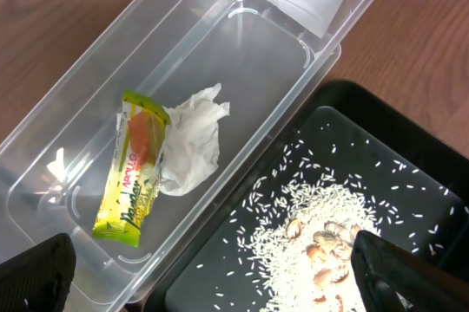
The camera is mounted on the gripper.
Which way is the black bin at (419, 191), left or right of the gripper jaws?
right
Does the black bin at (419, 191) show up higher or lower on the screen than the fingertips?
higher
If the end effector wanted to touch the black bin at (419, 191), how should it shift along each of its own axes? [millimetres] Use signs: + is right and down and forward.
[194, 66, 150]
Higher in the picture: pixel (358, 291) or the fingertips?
the fingertips
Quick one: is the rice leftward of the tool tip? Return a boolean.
false
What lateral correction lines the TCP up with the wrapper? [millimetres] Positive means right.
-59
